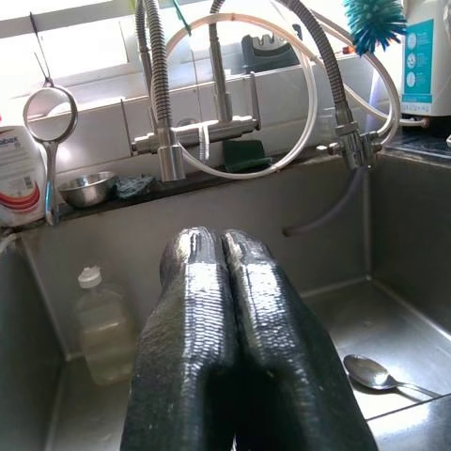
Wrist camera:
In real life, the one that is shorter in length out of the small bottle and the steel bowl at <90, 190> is the steel bowl.
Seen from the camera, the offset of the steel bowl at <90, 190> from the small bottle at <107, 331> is 2.5 cm left, 19.3 cm up and 1.0 cm forward.
